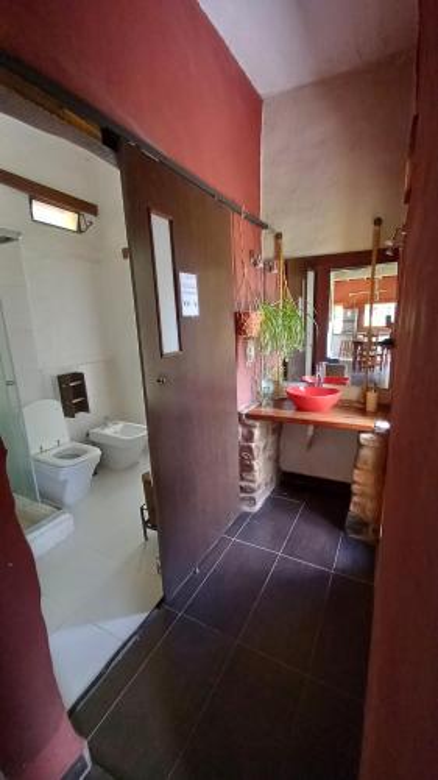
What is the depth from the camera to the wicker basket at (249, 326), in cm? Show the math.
Opposite edges: (247, 310), (247, 339)
True span parallel to the image plane ≈ 17.9 cm
Apparent span = 339 - 310 = 29 px
Focal length ≈ 320 px
Distance = focal length * true span / apparent span = 320 * 17.9 / 29 = 197.5 cm
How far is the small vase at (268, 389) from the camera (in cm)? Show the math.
Opposite edges: (267, 377), (267, 405)
True span parallel to the image plane ≈ 21.2 cm
Apparent span = 405 - 377 = 28 px
Distance = focal length * true span / apparent span = 320 * 21.2 / 28 = 242.3 cm
